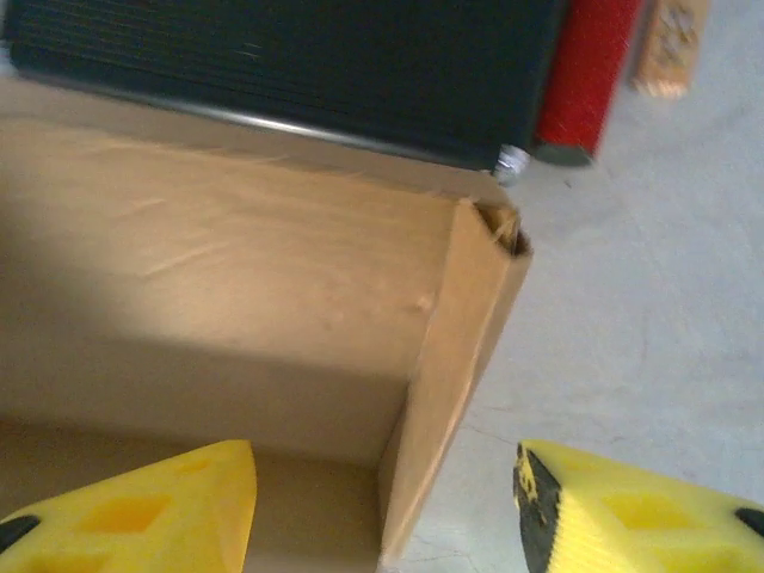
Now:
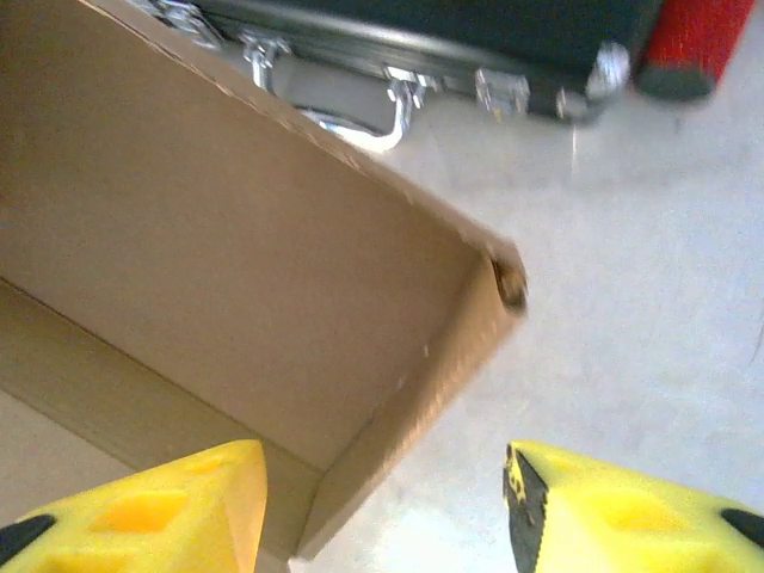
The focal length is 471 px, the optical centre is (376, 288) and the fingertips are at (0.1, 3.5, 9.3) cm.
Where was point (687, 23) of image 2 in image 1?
[565, 108]
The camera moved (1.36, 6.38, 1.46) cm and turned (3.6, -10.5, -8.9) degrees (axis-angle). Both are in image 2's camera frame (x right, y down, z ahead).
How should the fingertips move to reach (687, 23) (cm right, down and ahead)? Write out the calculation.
Match in image 1: (565, 108)
Lens distortion: small
With the camera's turn undone = (565, 108) rotated by (-3.6, 10.5, 8.9) degrees = (695, 165)
Parallax in y = 165 - 23 = 142 px
Pixels from centre = 165 - 288 = -123 px
Depth = (focal length · move down - pixels from centre · move ahead) / parallax = (471 · 6.38 - (-123) · 1.46) / 142 = (3004.98 - (-179.58)) / 142 = 3184.56 / 142 = 22.4 cm
Right of the camera ≈ 15.0 cm
Down from the camera ≈ -12.8 cm
From the fingertips = (right, down, depth) - fingertips = (15.0, -12.8, 22.4) - (0.1, 3.5, 9.3) = (14.9, -16.3, 13.1) cm
Between the fingers? no
